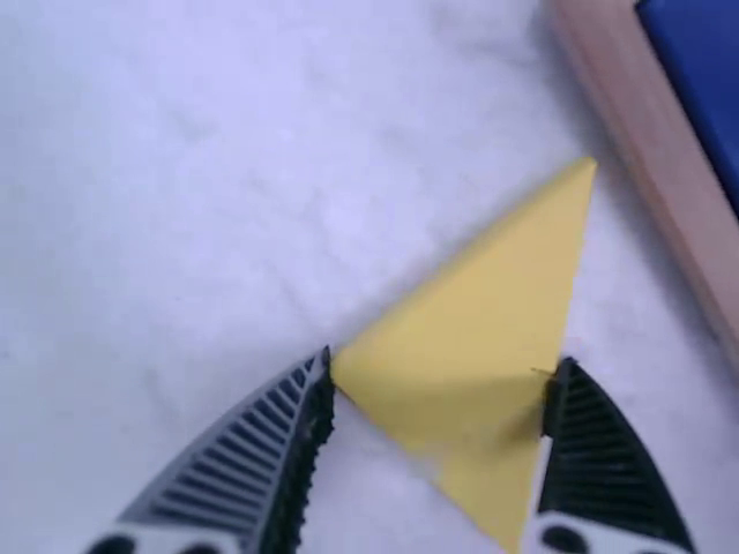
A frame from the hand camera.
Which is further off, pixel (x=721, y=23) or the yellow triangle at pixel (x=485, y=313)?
yellow triangle at pixel (x=485, y=313)
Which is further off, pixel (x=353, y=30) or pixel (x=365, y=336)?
pixel (x=365, y=336)
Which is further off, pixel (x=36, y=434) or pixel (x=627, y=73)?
pixel (x=36, y=434)
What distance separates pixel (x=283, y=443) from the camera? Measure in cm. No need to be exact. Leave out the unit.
10
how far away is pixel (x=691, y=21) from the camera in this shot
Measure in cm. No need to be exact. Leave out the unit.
9
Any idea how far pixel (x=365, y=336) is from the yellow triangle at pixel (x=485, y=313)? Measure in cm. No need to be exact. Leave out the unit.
3
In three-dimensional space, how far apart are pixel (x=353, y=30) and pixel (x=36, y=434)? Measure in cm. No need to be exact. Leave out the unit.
12
